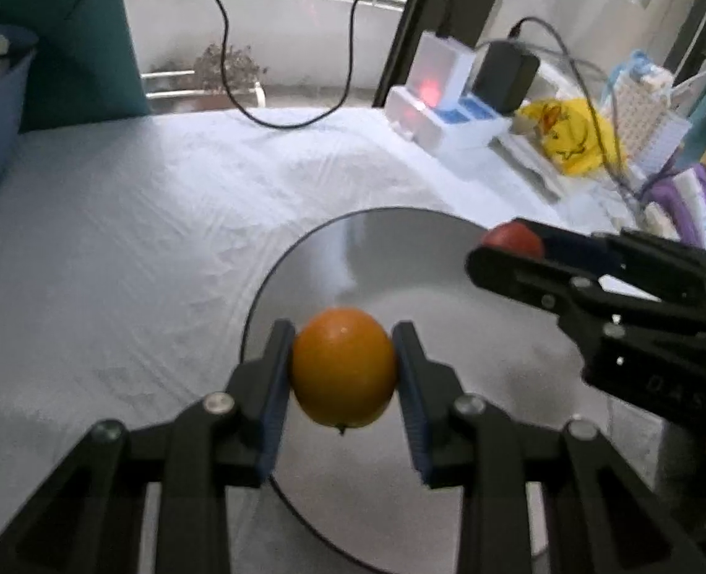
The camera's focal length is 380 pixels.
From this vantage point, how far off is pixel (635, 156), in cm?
34.4 cm
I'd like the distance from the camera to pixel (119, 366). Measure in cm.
13.4 cm
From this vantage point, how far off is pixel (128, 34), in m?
0.169 m
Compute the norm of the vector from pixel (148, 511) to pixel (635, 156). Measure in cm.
53.3 cm
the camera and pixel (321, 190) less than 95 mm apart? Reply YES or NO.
NO
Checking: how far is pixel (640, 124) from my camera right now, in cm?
32.5 cm
